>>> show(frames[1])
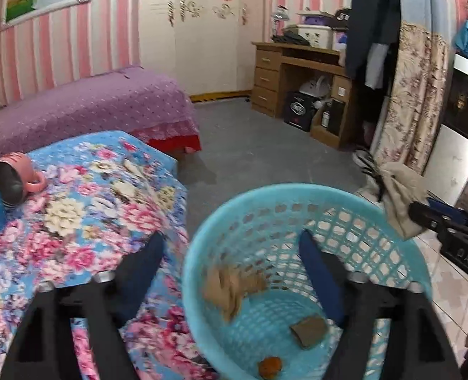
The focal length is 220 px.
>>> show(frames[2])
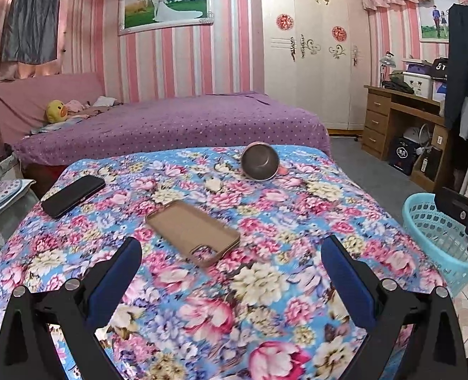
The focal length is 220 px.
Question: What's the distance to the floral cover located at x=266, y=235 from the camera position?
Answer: About 304 mm

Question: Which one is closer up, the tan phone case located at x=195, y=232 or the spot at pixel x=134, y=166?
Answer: The tan phone case located at x=195, y=232

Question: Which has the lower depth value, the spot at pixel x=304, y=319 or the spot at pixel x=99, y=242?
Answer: The spot at pixel x=304, y=319

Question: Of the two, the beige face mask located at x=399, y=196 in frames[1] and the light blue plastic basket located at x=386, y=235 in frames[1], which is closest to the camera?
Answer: The beige face mask

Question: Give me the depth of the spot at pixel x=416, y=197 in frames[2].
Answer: About 355 mm

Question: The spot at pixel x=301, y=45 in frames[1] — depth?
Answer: About 1453 mm

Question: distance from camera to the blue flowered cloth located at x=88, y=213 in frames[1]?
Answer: About 210 mm

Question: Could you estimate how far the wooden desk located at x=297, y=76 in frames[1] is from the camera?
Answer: About 1821 mm

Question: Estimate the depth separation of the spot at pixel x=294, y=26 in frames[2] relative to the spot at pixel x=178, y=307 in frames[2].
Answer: About 1772 mm

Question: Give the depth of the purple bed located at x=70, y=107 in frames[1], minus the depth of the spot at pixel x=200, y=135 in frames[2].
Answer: -362 mm

